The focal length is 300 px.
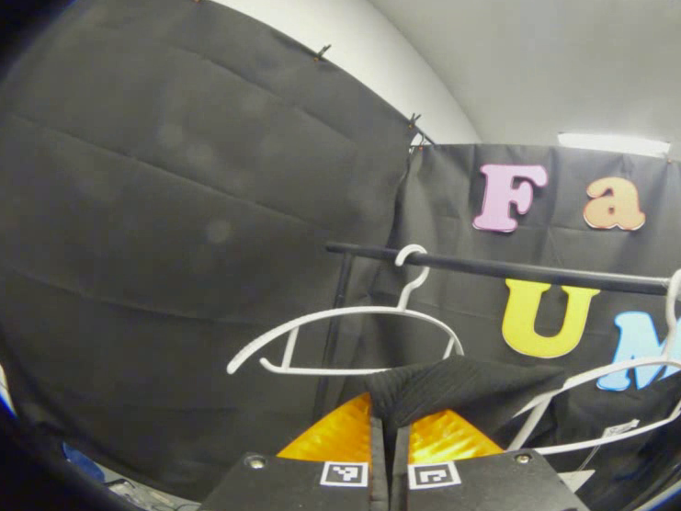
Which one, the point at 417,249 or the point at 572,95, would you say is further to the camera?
the point at 572,95

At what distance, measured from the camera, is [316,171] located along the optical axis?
1.023 meters

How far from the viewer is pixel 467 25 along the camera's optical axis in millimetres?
1450

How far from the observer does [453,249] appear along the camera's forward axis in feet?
3.607

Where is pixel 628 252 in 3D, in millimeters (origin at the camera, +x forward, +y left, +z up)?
(634, -961, -5)

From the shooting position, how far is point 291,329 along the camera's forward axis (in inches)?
11.01

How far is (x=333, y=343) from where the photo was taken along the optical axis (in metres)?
0.474

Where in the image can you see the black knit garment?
[457,384]

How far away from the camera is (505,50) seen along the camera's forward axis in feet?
5.035

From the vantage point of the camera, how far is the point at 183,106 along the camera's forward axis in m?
0.666

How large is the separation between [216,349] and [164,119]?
754 mm

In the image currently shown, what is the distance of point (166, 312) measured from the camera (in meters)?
0.679

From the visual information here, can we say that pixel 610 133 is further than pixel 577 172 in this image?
Yes

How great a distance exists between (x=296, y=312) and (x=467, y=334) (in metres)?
0.588

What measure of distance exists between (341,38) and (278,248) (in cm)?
151.6

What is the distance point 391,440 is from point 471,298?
978mm

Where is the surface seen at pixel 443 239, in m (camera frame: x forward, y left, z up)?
(1.142, -0.418, 0.073)

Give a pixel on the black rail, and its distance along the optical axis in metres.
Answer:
(535, 274), 0.247 metres

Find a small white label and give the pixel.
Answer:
(620, 428)

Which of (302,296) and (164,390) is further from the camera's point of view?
(302,296)
